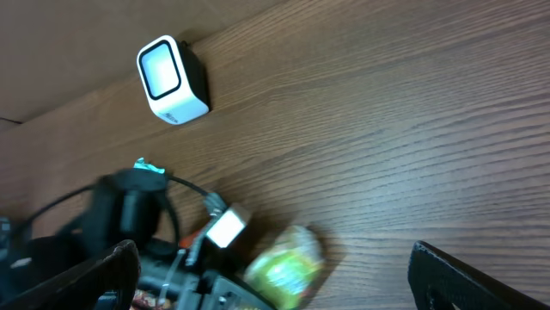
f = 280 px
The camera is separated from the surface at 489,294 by 6.1 cm.
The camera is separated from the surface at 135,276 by 9.4 cm.
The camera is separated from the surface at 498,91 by 30.2 cm.
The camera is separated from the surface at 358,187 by 34.9 cm.
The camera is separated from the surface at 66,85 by 68.4 cm.
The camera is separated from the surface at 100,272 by 7.5 cm.
